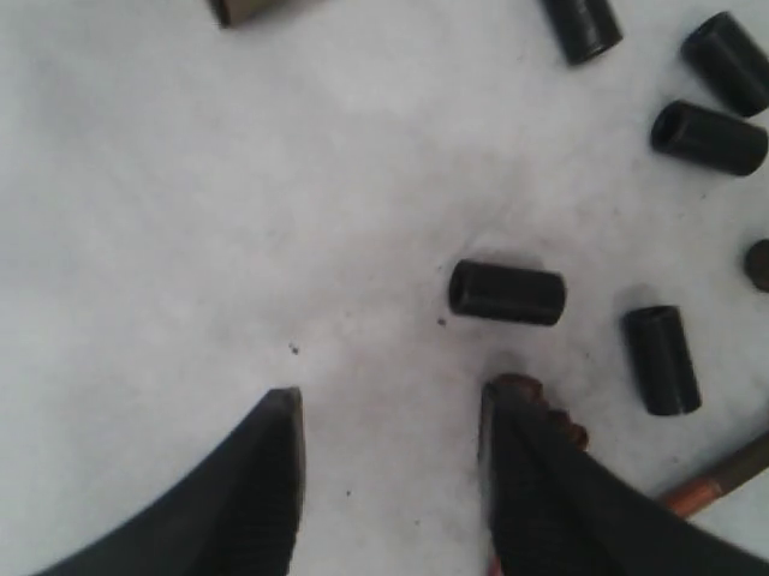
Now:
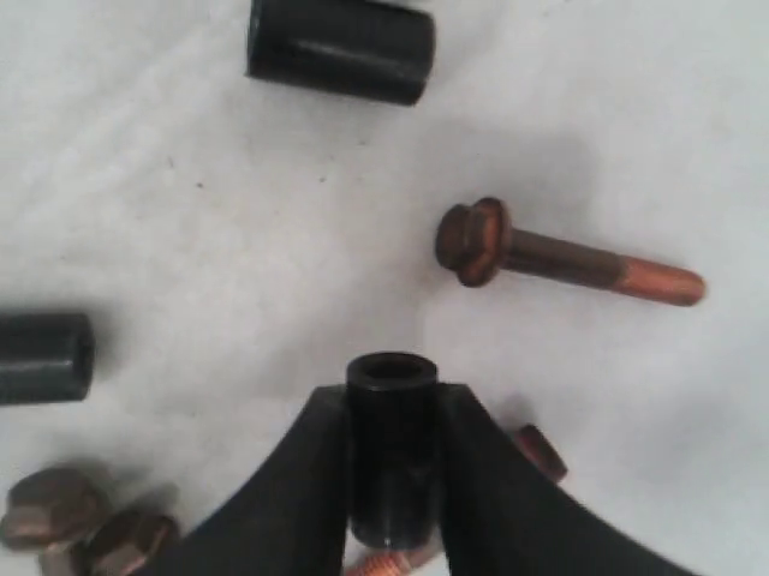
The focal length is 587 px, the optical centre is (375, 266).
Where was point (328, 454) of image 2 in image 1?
on the gripper
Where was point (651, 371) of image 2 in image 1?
out of view
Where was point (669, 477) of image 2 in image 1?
out of view
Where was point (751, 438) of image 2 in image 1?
out of view
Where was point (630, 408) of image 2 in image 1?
out of view
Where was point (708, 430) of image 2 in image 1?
out of view
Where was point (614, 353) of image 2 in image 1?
out of view
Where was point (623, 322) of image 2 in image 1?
out of view
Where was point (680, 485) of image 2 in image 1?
out of view
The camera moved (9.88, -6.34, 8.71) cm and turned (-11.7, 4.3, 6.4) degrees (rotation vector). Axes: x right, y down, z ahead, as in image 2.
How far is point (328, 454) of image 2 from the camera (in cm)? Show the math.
In image 1: it moves with the camera, so can't triangulate
Depth by eye ≈ 8.8 cm
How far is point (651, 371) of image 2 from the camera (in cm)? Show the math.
In image 1: out of view, so can't triangulate
Depth by eye ≈ 14.5 cm
